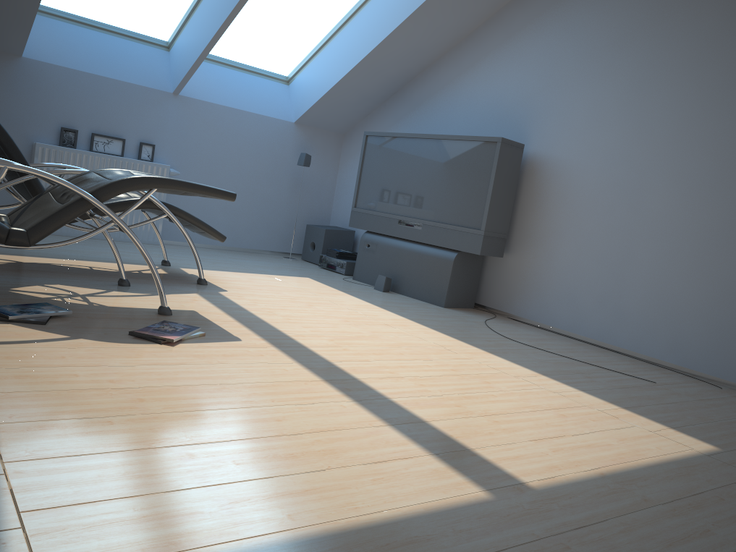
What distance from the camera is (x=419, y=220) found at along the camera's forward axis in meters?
5.70

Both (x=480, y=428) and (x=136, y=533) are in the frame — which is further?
(x=480, y=428)

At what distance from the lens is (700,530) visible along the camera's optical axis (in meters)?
1.82

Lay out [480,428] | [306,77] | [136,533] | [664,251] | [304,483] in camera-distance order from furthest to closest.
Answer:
[306,77]
[664,251]
[480,428]
[304,483]
[136,533]

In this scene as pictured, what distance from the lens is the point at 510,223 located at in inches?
216

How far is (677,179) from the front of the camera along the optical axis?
435 cm

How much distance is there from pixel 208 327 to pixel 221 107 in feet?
13.1

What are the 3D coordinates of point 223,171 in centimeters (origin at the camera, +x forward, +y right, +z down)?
(679, -153, -110)

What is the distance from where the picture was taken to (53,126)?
18.9 feet

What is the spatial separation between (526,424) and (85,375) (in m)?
1.66

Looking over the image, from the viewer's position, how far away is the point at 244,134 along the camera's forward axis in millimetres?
6858

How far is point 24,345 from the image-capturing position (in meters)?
2.47

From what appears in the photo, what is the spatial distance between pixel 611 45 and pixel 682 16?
0.54 m

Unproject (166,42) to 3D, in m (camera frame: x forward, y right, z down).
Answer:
(6.48, -2.04, -2.36)

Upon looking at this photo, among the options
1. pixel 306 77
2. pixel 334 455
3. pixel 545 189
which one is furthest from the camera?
pixel 306 77

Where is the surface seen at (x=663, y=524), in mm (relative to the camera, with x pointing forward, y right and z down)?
(1820, 839, 706)

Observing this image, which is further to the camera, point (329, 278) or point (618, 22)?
point (329, 278)

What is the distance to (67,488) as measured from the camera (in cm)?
147

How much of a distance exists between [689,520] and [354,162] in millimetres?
5953

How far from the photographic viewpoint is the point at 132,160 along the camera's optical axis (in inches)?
241

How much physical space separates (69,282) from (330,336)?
1619mm

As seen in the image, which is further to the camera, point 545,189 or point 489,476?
point 545,189

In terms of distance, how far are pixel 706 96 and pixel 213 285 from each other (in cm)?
358
